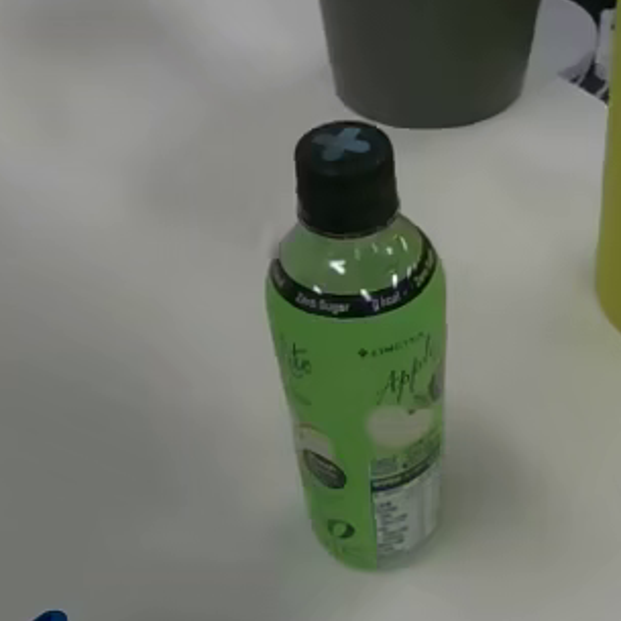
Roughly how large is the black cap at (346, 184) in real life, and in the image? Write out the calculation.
Physical span ≈ 3.4 cm
Edges: (340, 123), (351, 235)
Apparent span = √((351 - 340)² + (235 - 123)²) = 113 px
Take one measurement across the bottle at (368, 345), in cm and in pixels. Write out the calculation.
Physical span ≈ 5.9 cm
Edges: (275, 345), (444, 345)
Apparent span = 444 - 275 = 169 px
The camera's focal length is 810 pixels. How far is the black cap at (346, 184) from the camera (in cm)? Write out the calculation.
Distance = focal length × physical span / apparent span = 810 × 3.4 / 113 = 24.4 cm
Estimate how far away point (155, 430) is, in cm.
43.6
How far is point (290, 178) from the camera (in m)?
0.59
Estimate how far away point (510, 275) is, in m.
0.50
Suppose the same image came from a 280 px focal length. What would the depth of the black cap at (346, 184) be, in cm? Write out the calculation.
Distance = focal length × physical span / apparent span = 280 × 3.4 / 113 = 8.4 cm
